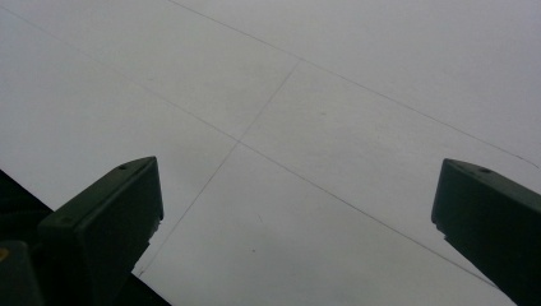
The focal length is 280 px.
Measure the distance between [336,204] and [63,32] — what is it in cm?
28.9

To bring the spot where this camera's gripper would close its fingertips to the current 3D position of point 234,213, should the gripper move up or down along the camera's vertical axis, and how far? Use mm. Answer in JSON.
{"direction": "down", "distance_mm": 34}

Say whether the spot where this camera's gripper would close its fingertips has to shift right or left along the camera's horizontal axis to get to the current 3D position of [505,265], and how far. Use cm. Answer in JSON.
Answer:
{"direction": "right", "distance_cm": 4.9}

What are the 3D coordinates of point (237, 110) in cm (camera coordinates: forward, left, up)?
(21.9, 2.5, 3.3)

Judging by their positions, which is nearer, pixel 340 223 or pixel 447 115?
pixel 340 223

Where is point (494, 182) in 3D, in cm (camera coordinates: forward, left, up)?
(7.3, -5.9, -0.8)

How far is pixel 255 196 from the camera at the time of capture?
190mm

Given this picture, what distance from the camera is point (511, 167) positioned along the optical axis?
0.634 ft

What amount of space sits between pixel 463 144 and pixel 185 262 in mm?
211

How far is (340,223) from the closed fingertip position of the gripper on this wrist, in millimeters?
88

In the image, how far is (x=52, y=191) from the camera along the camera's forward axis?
0.639ft

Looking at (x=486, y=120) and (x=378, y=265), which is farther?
(x=486, y=120)

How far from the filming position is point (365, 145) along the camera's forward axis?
203 millimetres

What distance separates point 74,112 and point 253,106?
0.144 meters

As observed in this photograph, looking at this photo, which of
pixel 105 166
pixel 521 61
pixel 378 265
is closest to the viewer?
pixel 378 265

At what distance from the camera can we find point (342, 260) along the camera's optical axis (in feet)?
0.566

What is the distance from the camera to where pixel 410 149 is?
0.660 ft

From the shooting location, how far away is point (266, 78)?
0.231m

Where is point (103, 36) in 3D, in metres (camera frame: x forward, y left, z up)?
(0.254, 0.153, 0.108)

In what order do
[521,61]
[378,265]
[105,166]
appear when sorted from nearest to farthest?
[378,265] < [105,166] < [521,61]

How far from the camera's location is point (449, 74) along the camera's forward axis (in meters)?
0.227

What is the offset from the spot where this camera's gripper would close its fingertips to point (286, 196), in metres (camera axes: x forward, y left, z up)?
(0.077, -0.002, -0.024)

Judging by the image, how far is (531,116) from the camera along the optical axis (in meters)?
0.209

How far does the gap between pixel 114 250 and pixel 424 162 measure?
19.8 cm

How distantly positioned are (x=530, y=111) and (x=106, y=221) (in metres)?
0.282

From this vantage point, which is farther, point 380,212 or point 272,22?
point 272,22

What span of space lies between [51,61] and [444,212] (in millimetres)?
309
